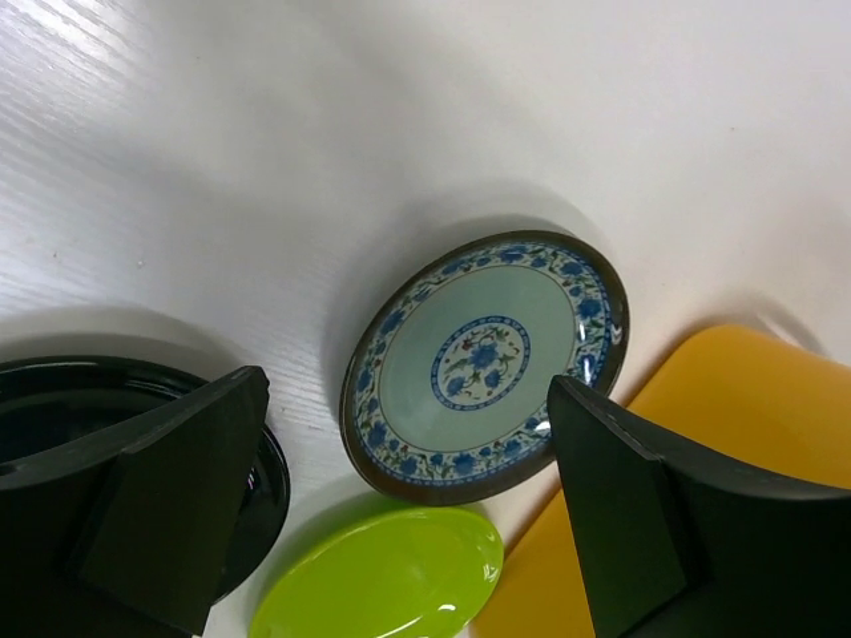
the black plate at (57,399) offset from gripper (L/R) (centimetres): left: 11.5
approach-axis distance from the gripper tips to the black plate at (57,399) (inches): 0.2
